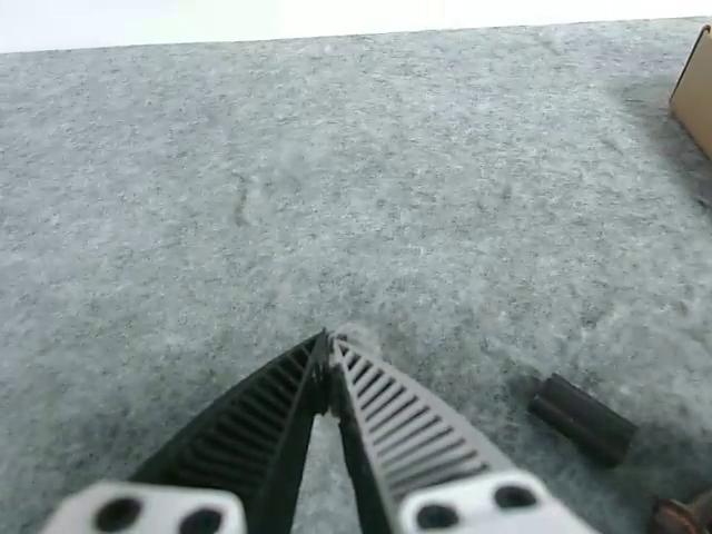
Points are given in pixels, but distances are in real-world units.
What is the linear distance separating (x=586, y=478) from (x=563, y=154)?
0.187m

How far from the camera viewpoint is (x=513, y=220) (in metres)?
0.259

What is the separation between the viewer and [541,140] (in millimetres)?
302

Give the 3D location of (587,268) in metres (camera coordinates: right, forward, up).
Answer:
(0.108, 0.234, 0.001)

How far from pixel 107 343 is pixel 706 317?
0.261 metres

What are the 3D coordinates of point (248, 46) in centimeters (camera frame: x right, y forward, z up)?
(-8.8, 41.2, 18.4)

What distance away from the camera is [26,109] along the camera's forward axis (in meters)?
0.374

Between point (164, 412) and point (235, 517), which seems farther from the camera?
point (164, 412)

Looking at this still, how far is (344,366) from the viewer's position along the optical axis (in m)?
0.114

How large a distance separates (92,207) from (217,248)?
90 millimetres

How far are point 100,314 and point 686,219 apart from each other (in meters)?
0.289

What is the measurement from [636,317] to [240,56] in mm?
340

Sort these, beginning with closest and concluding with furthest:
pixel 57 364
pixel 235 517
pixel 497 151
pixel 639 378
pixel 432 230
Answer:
1. pixel 235 517
2. pixel 639 378
3. pixel 57 364
4. pixel 432 230
5. pixel 497 151

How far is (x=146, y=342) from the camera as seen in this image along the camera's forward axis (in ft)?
0.741

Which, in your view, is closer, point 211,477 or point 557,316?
point 211,477

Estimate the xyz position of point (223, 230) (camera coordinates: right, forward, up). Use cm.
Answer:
(-7.1, 27.0, 2.1)

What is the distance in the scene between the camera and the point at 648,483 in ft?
0.563

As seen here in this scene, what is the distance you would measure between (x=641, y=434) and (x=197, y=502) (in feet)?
0.553

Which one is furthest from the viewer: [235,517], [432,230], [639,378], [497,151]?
[497,151]

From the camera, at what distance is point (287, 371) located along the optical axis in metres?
0.116

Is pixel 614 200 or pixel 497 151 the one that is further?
pixel 497 151

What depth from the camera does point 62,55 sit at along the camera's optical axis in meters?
0.428

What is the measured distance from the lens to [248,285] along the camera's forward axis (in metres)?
0.243
